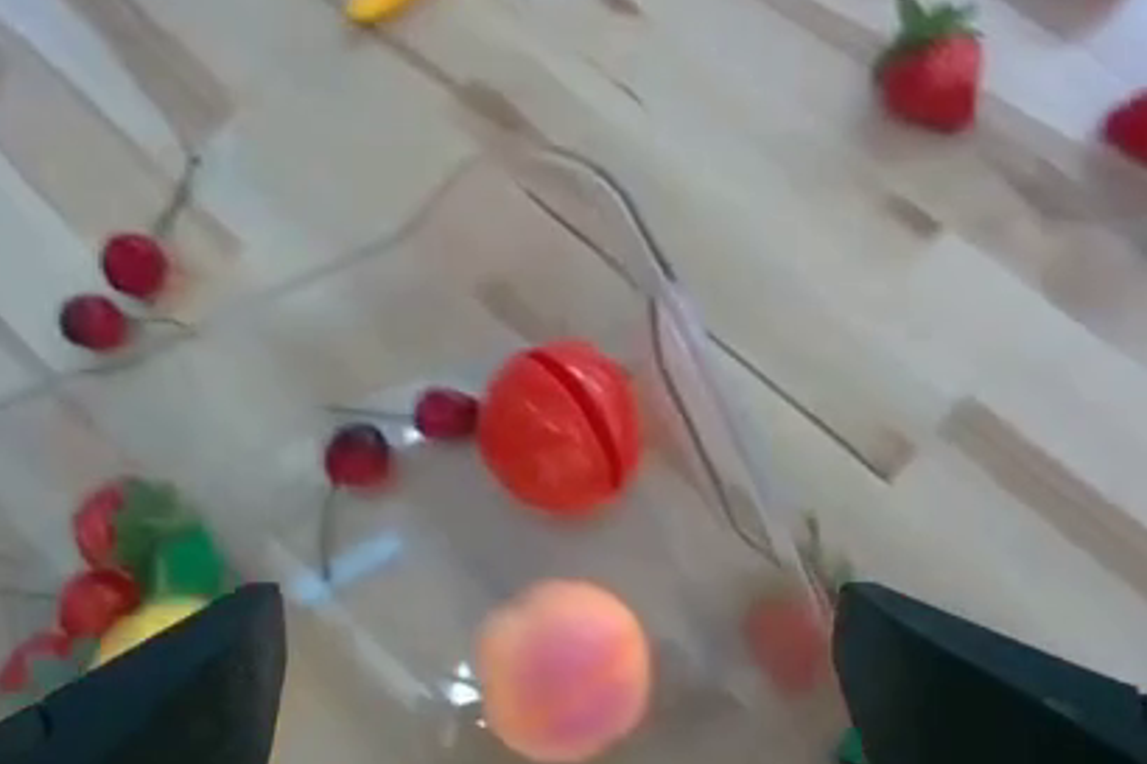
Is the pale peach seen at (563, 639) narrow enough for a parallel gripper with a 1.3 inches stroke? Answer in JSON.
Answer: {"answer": false}
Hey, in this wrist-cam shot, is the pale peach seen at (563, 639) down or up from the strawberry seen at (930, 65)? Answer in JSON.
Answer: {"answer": "down"}
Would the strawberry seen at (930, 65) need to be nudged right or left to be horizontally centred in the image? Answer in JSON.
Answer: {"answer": "left"}
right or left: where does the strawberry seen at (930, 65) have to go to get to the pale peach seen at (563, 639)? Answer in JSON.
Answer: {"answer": "left"}
